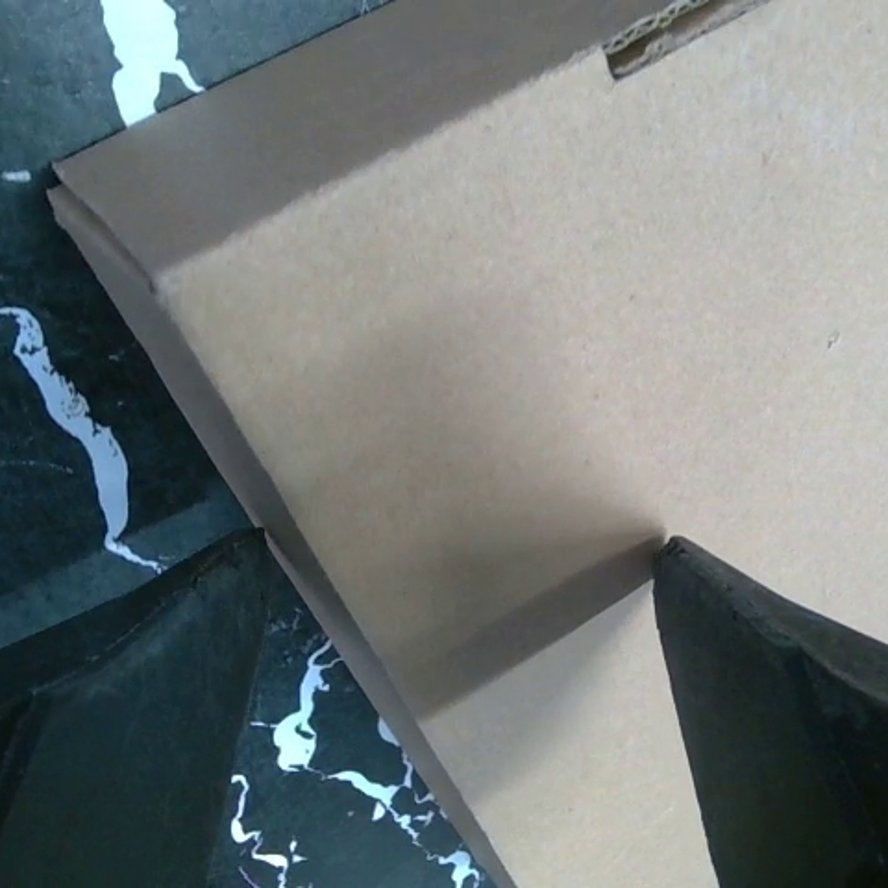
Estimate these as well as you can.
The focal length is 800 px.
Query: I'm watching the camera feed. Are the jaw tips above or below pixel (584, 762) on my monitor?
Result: above
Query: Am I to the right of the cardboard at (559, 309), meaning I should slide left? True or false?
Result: false
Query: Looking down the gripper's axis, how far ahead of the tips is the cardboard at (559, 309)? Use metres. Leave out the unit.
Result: 0.005
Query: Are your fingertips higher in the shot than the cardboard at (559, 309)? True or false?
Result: false
